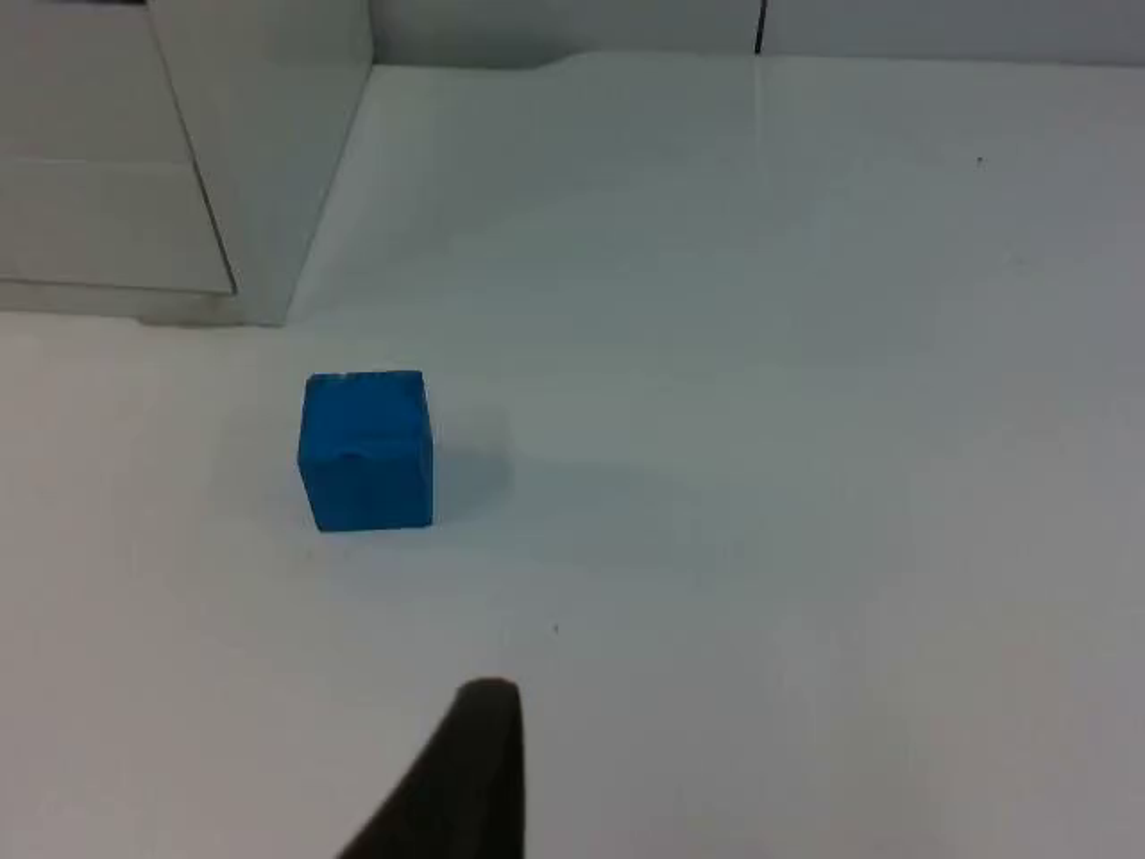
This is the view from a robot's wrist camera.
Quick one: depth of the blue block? 445 mm
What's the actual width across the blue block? 54 mm
